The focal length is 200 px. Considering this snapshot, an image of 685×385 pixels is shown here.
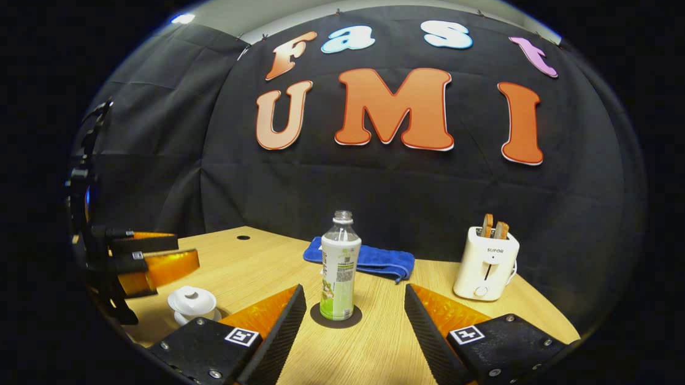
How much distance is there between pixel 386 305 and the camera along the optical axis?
0.322 metres

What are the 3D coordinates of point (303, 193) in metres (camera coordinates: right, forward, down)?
(-0.131, 0.658, 0.003)

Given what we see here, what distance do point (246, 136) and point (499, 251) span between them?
94.3 cm

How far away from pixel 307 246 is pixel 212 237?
37.2cm

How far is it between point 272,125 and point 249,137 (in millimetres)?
130

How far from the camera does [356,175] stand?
0.576 m

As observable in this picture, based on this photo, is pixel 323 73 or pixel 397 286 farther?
pixel 323 73

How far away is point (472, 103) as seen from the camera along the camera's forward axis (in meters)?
0.407

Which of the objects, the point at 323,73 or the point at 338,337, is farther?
the point at 323,73

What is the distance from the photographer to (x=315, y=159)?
0.625 m

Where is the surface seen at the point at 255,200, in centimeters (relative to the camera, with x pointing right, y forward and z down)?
(-35.4, 74.5, 3.1)

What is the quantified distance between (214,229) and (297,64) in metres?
0.907

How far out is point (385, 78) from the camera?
0.505 m

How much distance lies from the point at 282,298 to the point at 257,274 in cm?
36.2

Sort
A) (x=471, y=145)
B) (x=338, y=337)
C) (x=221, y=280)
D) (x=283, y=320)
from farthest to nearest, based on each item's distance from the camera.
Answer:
1. (x=471, y=145)
2. (x=221, y=280)
3. (x=338, y=337)
4. (x=283, y=320)

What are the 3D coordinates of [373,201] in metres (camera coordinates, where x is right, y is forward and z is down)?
(0.091, 0.565, 0.029)

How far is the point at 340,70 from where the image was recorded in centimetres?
57.0

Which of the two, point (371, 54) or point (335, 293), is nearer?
point (335, 293)

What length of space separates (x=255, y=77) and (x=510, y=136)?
1060 millimetres

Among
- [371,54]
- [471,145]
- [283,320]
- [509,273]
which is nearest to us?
[283,320]

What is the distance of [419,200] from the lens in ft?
1.682

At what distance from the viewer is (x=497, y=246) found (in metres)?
0.291

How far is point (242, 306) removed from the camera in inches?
10.78
